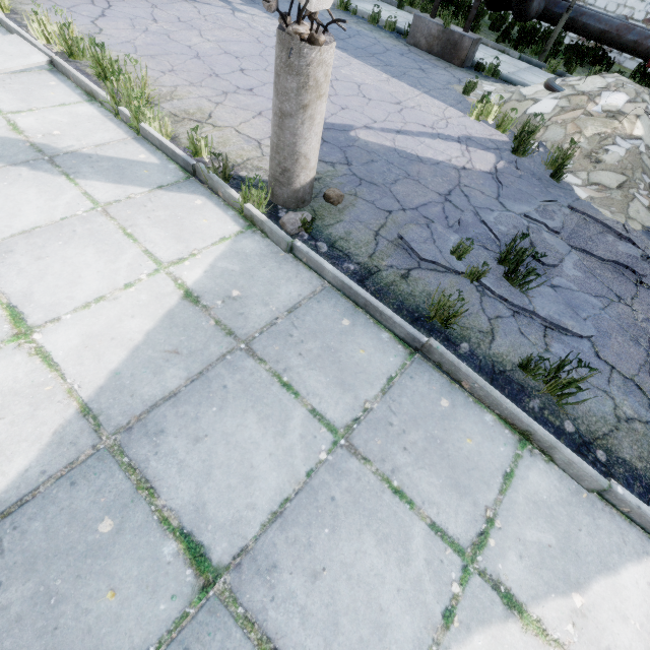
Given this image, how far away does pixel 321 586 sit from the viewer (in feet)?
5.57

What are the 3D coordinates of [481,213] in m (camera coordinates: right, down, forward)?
(2.04, -1.45, 4.23)

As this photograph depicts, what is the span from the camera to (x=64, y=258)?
2613mm

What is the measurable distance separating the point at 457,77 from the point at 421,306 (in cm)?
773

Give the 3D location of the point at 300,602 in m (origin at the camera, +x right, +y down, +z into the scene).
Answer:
(-0.13, 1.40, 1.64)

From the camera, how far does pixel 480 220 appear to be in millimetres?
4117

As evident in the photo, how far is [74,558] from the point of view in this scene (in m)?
1.59

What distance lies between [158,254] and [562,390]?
353cm

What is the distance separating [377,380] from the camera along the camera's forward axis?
2482 millimetres

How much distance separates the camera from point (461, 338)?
2889mm

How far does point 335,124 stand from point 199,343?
4.29 metres

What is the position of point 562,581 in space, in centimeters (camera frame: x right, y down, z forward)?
(140, 151, 191)

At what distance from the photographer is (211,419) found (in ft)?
6.84

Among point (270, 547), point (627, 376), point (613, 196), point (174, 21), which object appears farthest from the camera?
point (174, 21)

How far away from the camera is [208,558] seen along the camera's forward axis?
168 cm

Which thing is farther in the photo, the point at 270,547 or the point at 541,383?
the point at 541,383

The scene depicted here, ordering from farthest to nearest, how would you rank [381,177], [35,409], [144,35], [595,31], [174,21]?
[595,31], [174,21], [144,35], [381,177], [35,409]

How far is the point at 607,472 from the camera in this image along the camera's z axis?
2.38 meters

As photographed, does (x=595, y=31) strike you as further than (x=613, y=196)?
Yes

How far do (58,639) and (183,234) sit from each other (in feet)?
8.98

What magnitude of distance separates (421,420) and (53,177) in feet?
13.2

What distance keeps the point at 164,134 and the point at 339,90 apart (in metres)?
3.54

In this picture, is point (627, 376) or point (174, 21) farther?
point (174, 21)
